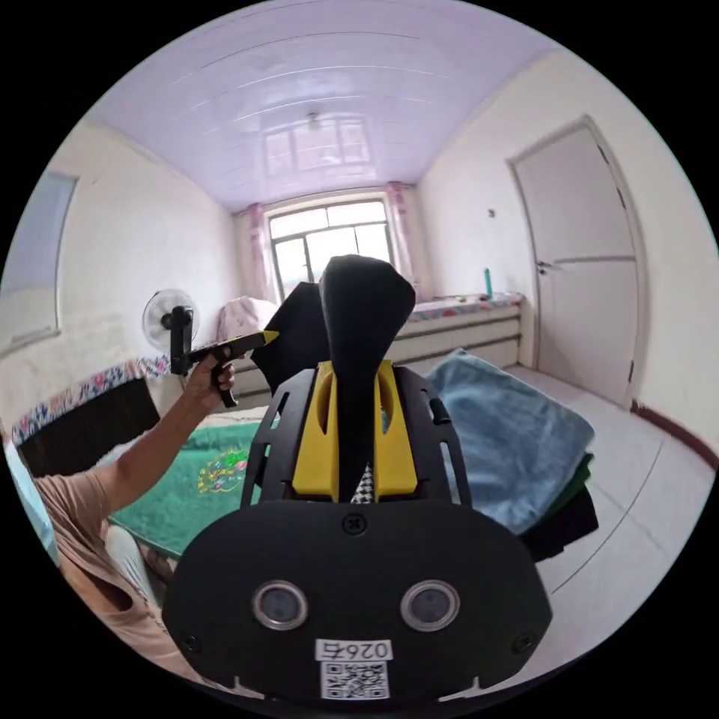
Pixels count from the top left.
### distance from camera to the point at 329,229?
approximately 12 ft

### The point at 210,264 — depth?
approximately 8 ft

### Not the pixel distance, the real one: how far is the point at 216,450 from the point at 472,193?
approximately 12 ft

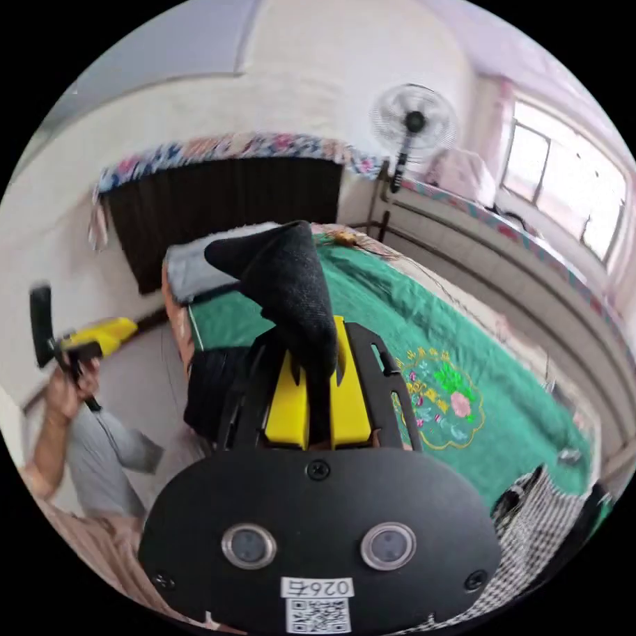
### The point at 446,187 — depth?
approximately 6 ft

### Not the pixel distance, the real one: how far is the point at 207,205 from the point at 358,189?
approximately 4 ft

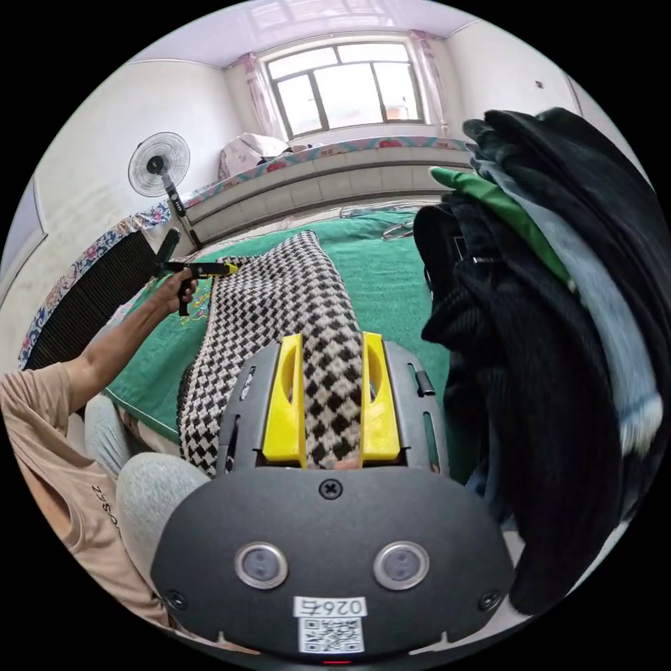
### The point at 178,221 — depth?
approximately 5 ft

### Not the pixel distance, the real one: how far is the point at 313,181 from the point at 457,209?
approximately 5 ft

